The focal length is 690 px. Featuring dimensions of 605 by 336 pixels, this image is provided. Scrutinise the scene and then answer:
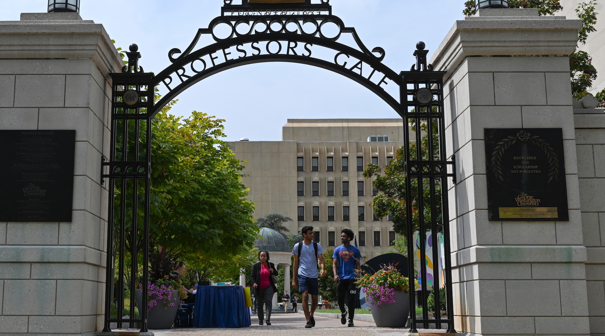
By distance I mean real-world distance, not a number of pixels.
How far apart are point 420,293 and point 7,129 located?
53.5 ft

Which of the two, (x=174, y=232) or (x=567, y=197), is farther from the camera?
(x=174, y=232)

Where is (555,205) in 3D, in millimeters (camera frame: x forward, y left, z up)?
(7927, -2873, -428)

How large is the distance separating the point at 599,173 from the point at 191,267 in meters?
25.7

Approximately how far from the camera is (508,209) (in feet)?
25.9

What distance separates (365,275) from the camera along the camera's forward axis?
1282 cm

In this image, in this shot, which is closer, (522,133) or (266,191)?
(522,133)

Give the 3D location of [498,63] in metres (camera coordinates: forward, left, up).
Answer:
(8.23, -2.33, 1.24)

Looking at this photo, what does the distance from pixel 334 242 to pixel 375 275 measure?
67.1 m

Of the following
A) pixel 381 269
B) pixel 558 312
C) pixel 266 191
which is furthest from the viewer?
pixel 266 191

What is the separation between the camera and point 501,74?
8.21 metres

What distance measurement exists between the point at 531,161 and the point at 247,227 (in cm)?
1763

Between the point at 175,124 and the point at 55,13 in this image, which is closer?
the point at 55,13

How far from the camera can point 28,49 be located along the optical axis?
806cm

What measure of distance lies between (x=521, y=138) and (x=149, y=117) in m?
4.53

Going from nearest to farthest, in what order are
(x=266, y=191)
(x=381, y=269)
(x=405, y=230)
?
1. (x=381, y=269)
2. (x=405, y=230)
3. (x=266, y=191)

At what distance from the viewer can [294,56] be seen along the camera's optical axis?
353 inches

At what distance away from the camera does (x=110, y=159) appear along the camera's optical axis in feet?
28.5

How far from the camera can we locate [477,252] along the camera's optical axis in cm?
775

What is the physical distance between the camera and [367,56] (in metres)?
8.88

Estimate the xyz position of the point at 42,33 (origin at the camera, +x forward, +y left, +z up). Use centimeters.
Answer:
(803, 306, 158)

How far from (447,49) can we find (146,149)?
13.2 feet

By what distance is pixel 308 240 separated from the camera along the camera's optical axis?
12.9 metres
